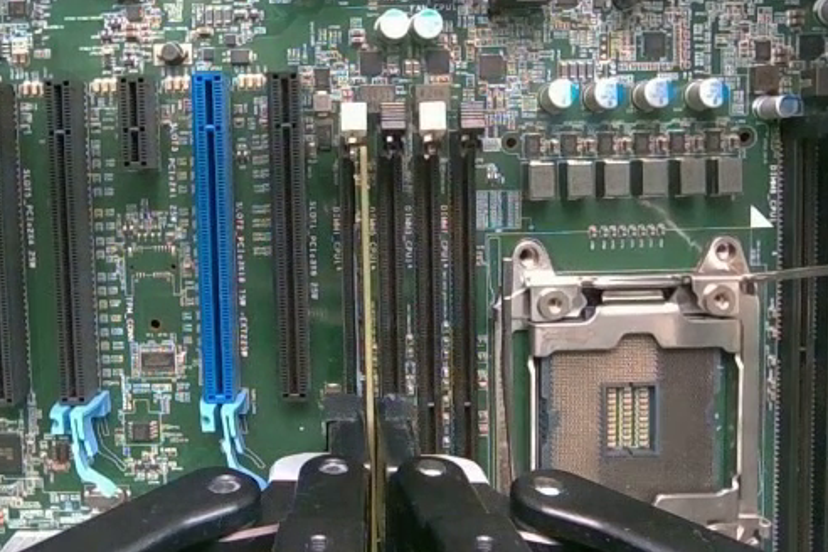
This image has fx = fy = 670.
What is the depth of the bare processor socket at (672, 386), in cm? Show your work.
Real size ~ 7.1 cm
Opposite edges: (512, 390), (761, 385)
Apparent size = sqrt((761 - 512)**2 + (390 - 385)**2) = 249 px
Depth = focal length * real size / apparent size = 670 * 7.1 / 249 = 19.1 cm
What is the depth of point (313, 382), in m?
0.189
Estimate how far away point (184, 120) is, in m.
0.187
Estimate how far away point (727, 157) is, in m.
0.183
